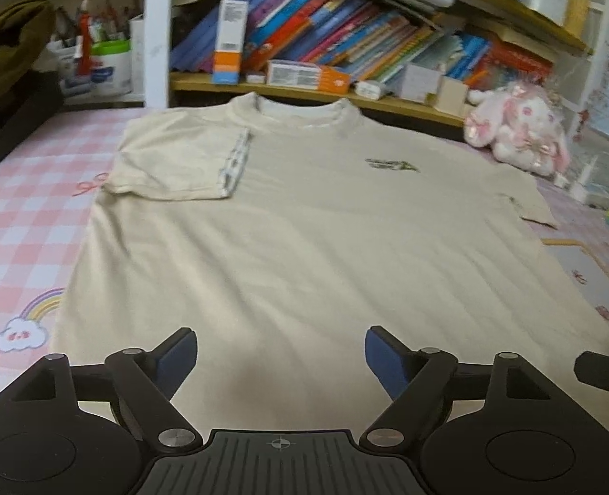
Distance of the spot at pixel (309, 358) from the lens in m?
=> 0.218 m.
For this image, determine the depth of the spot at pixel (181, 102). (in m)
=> 0.564 m.
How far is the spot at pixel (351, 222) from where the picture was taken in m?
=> 0.345 m.
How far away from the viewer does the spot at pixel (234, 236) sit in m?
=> 0.298 m.
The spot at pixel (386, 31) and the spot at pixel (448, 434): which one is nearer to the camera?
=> The spot at pixel (448, 434).
